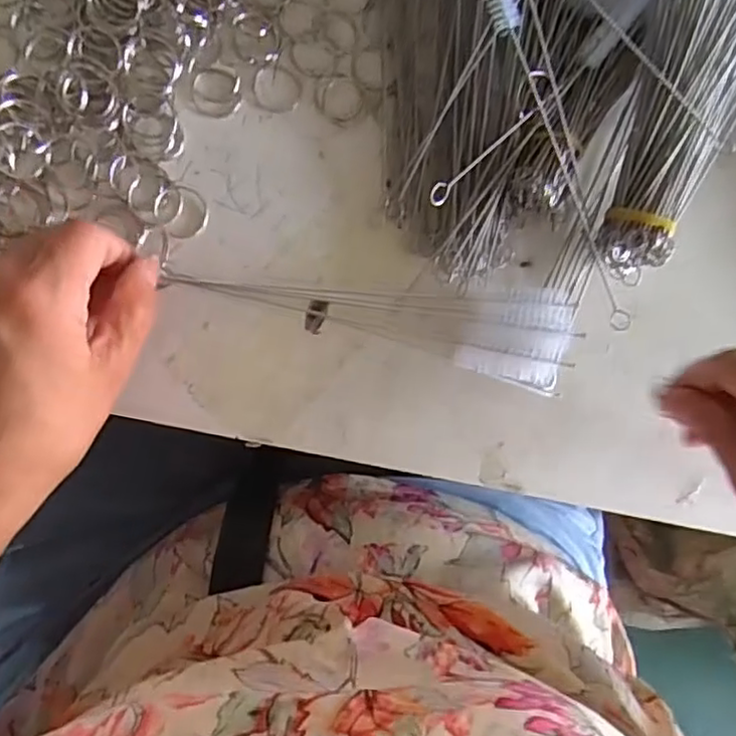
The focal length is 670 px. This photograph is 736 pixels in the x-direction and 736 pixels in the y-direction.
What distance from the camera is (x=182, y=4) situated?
0.312 metres

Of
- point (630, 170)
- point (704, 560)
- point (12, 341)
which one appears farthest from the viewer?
point (704, 560)

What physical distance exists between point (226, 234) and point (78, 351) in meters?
0.100

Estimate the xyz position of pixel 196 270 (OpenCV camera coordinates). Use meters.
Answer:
(-0.082, -0.046, 0.319)

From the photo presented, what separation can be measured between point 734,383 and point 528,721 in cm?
17.4

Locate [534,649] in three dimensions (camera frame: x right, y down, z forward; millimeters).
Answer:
(67, 113, 269)

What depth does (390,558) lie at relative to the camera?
32.5 cm

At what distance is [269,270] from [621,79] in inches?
7.53

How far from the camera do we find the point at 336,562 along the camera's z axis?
32.0cm

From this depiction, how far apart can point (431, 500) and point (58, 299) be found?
0.217 meters

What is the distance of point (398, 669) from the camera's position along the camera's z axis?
0.800 ft

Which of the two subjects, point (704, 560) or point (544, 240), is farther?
point (704, 560)

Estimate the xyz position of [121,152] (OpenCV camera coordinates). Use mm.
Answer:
(-116, -101, 314)

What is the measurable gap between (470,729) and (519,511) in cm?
22.4

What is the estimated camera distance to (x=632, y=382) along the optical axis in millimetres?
346

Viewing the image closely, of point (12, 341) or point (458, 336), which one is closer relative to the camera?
point (12, 341)

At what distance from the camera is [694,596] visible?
0.872m

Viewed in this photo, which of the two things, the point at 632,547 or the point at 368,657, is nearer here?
the point at 368,657

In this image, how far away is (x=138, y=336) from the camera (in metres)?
0.281

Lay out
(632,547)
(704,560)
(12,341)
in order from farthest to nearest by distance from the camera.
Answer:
1. (632,547)
2. (704,560)
3. (12,341)

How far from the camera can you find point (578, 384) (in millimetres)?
342

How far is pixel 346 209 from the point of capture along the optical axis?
33.0cm

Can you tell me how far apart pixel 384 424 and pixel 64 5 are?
250 millimetres
